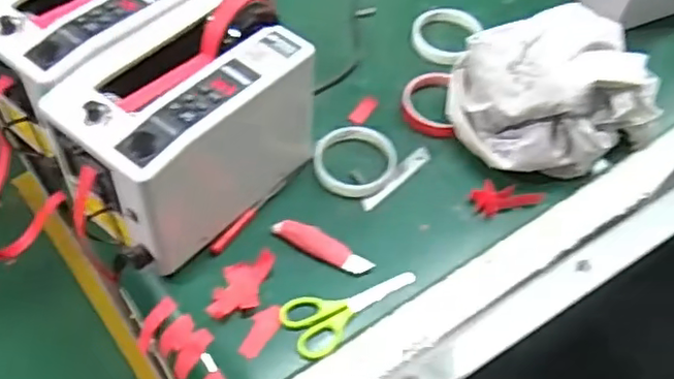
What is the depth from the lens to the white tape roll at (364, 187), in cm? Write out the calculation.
Opposite edges: (312, 163), (398, 163)
Actual size across the line of sight ~ 9.1 cm
Size in the image = 398 - 312 = 86 px
Focal length ~ 650 px
Distance from the camera = focal length * actual size / size in the image = 650 * 9.1 / 86 = 68.8 cm
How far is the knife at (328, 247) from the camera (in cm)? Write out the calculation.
Opposite edges: (277, 222), (368, 271)
Actual size across the line of sight ~ 10.1 cm
Size in the image = sqrt((368 - 277)**2 + (271 - 222)**2) = 103 px
Distance from the camera = focal length * actual size / size in the image = 650 * 10.1 / 103 = 63.7 cm
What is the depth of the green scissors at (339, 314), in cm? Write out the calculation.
Opposite edges: (296, 344), (415, 275)
Actual size across the line of sight ~ 12.8 cm
Size in the image = sqrt((415 - 296)**2 + (344 - 275)**2) = 138 px
Distance from the camera = focal length * actual size / size in the image = 650 * 12.8 / 138 = 60.3 cm
